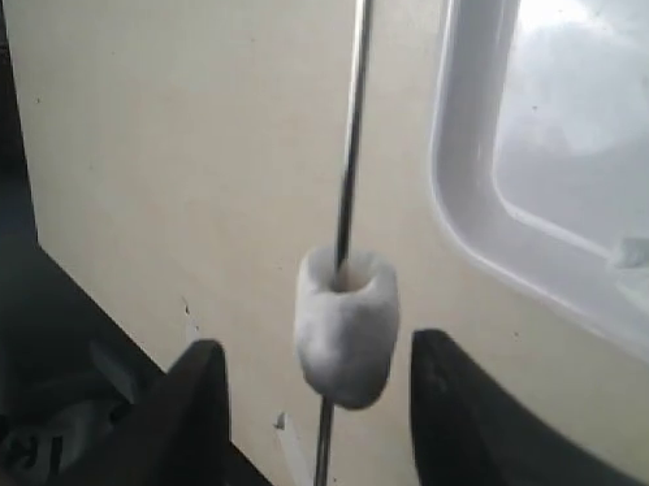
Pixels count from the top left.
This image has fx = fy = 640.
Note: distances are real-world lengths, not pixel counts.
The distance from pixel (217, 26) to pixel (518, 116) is 17.8 cm.
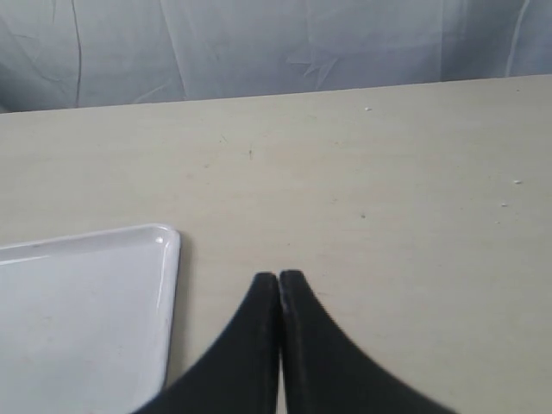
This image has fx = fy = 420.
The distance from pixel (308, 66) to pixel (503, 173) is 44.9 cm.
